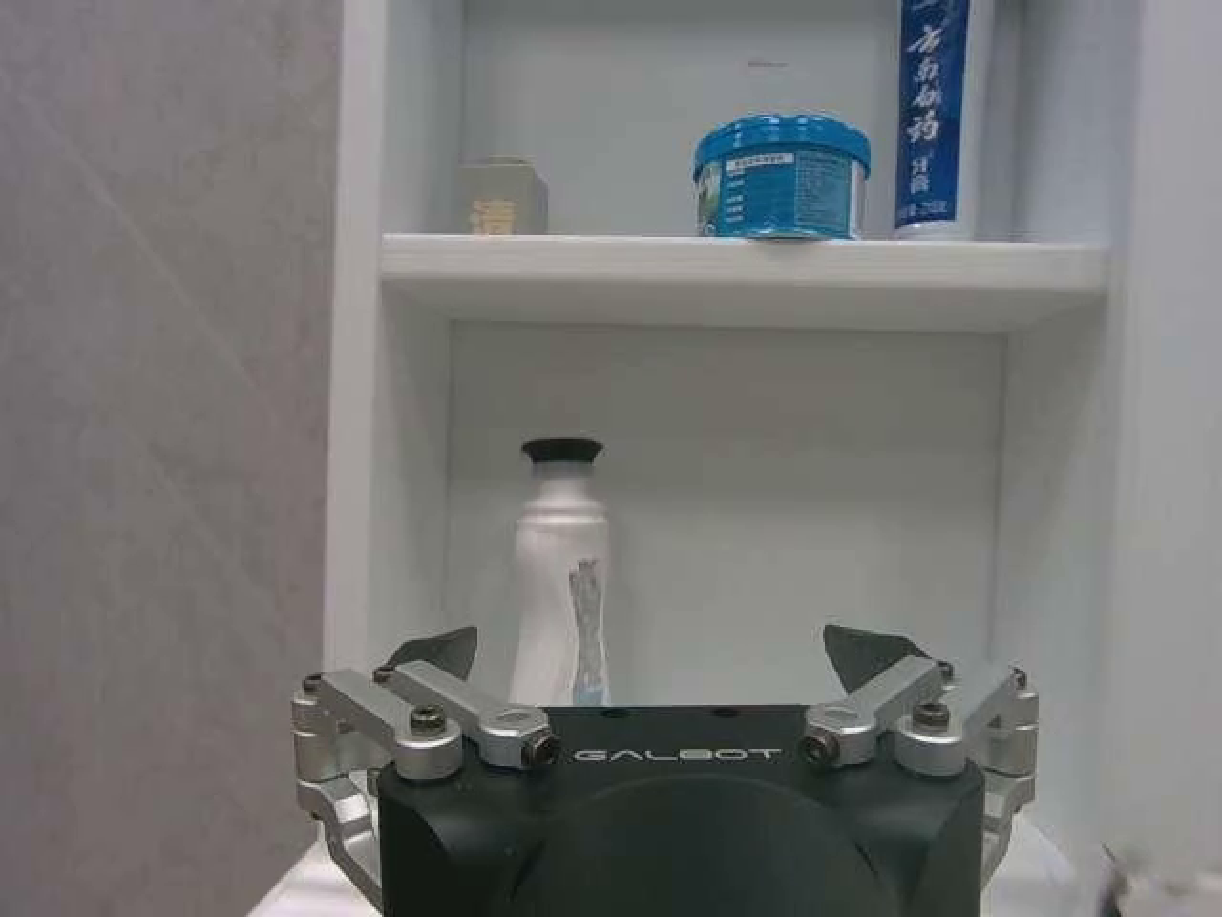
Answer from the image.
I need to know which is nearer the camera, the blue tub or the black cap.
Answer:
the blue tub
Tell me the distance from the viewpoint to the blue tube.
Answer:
322mm
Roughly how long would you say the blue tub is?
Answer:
65mm
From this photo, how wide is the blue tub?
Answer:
43mm
